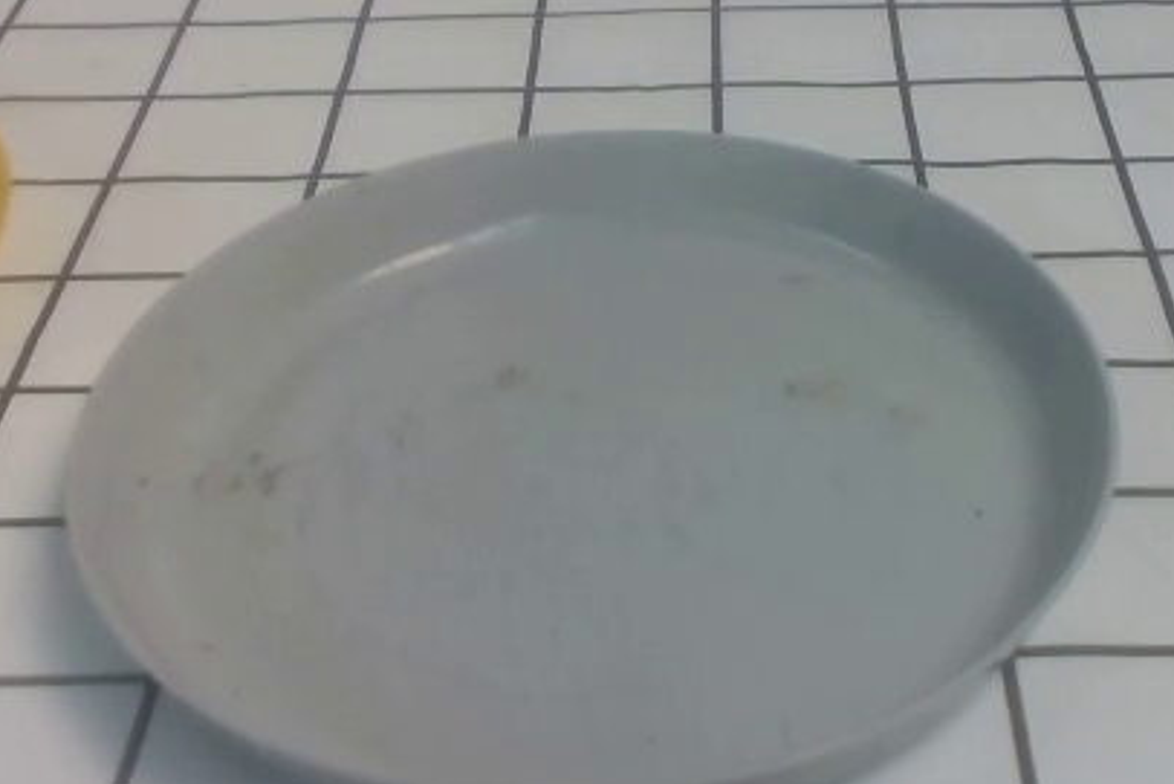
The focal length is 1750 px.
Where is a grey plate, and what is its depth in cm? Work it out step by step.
Position in the image: (600, 481)
Edges: (67, 483), (1108, 483)
Apparent size = 1108 − 67 = 1041 px
Physical size ≈ 18.7 cm
Distance = focal length × physical size ÷ apparent size = 1750 × 18.7 ÷ 1041 = 31.4 cm
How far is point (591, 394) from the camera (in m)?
0.359
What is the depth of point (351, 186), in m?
0.381
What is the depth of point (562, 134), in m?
0.405
